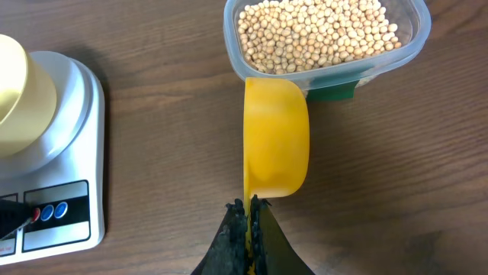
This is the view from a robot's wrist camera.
would 6 centimetres of forward travel leave the gripper short of the white kitchen scale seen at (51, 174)
Yes or no?
Yes.

how far r the fingers from the cup
Measure in cm. No need to be exact.
23 centimetres.

From the wrist camera, does the white kitchen scale show up left or right of the gripper?
Left.

